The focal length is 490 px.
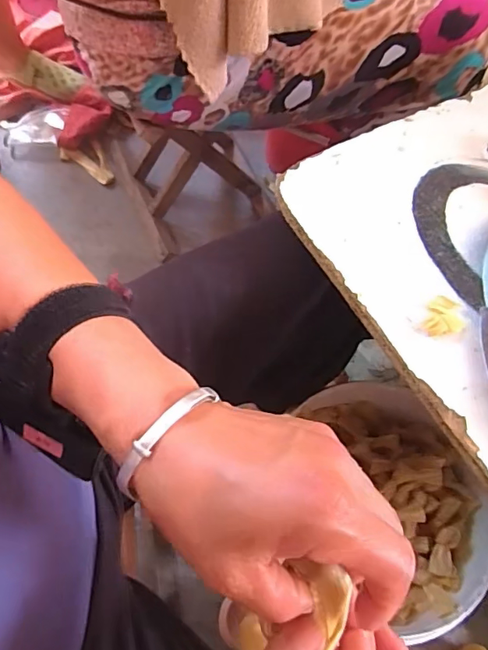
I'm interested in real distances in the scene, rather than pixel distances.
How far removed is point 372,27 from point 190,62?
228mm

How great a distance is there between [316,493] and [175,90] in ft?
1.86

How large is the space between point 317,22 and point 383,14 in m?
0.10

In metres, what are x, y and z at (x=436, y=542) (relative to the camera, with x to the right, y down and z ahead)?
(0.210, 0.236, 0.534)

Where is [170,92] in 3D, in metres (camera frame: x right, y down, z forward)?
(-0.091, -0.289, 0.611)

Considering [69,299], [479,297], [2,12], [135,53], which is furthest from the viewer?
[2,12]

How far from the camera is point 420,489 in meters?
0.55

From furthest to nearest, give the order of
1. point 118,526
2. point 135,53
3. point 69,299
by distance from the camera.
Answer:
point 135,53, point 118,526, point 69,299

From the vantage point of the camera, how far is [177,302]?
393 mm

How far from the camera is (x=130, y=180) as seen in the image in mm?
1013

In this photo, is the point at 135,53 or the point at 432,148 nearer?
the point at 432,148

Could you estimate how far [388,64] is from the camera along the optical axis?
0.61 meters

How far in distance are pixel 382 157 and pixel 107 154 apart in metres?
0.79

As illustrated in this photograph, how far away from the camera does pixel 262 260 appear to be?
1.298ft

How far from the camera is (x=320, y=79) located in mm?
611

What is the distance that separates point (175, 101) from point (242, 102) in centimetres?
8.5

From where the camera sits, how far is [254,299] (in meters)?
0.39

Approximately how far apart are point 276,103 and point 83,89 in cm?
67.1

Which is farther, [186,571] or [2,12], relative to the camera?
[2,12]

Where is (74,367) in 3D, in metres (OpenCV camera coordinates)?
(-0.071, 0.018, 0.207)

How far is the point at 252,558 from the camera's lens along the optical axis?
0.623 feet

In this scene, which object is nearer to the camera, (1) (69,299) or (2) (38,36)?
(1) (69,299)

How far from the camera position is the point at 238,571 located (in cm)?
19.0
